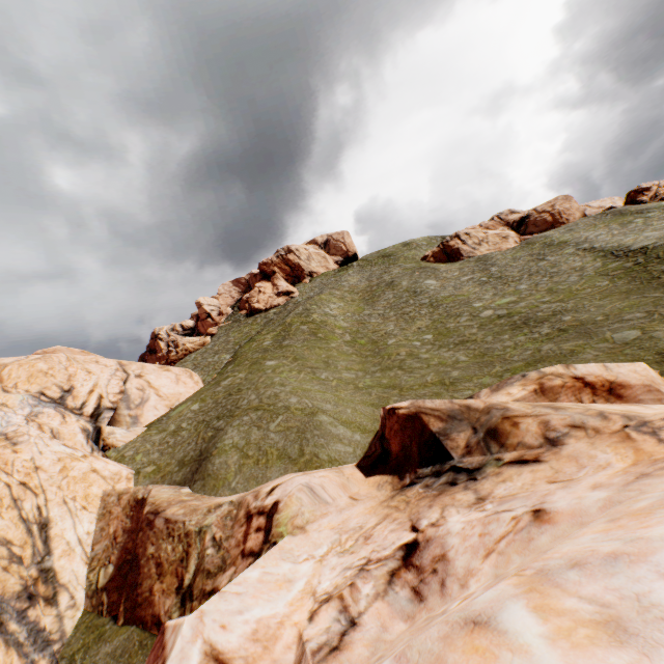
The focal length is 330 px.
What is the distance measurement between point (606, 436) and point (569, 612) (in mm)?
7693

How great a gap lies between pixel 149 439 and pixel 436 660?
25.1 m

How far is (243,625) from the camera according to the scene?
19.0 feet

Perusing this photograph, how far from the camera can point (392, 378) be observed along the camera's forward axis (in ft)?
80.1

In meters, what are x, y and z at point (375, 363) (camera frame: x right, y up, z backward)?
(3.64, -2.67, -28.03)

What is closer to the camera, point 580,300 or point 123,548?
point 123,548

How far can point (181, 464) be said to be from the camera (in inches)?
736

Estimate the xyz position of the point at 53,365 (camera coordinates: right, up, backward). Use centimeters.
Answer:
(-1835, -222, -2188)

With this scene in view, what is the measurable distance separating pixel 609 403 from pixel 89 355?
35.0m

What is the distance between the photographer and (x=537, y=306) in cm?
2695

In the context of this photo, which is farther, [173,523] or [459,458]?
[173,523]

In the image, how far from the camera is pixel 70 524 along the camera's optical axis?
1423 centimetres

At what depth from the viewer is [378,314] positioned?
4172cm

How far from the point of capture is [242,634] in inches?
223

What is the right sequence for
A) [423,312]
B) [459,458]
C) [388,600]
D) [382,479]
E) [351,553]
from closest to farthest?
1. [388,600]
2. [351,553]
3. [459,458]
4. [382,479]
5. [423,312]

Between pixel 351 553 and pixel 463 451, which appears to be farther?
pixel 463 451

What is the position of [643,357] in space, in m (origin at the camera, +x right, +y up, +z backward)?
(14.31, -1.17, -15.23)

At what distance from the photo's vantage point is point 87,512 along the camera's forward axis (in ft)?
50.5

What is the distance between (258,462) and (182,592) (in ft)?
19.3

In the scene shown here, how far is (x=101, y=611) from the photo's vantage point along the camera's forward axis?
11945 millimetres

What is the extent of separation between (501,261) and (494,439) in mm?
41716

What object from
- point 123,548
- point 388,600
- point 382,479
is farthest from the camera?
point 123,548

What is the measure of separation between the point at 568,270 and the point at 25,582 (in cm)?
4085
